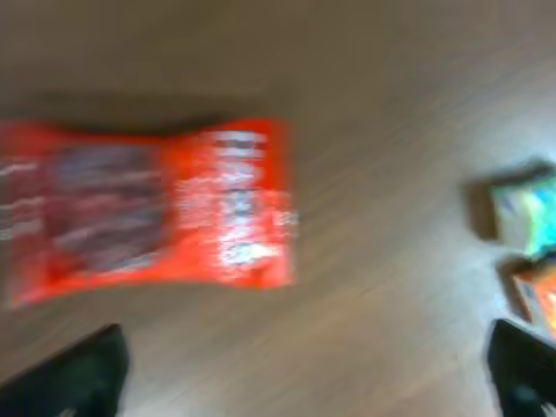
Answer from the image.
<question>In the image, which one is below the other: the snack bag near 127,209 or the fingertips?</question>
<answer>In the image, the fingertips are below the snack bag near 127,209.</answer>
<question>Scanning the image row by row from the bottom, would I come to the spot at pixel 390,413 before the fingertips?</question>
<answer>Yes.</answer>
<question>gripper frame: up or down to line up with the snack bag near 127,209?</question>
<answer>The gripper should go down.</answer>
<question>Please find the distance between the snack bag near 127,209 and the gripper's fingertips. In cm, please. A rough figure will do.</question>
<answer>Close to 19 centimetres.</answer>
